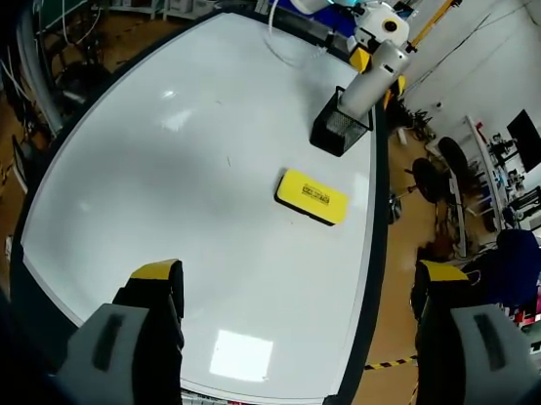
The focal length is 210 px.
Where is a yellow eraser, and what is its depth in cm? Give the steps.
Position in the image: (304, 194)
Edges: (279, 182), (345, 215)
Span in pixels = √((345 − 279)² + (215 − 182)²) = 74 px
Real span ≈ 11.5 cm
Distance = focal length × real span ÷ span in pixels = 210 × 11.5 ÷ 74 = 32.6 cm
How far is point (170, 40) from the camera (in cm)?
36.6
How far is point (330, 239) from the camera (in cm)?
31.3
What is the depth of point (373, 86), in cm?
26.4
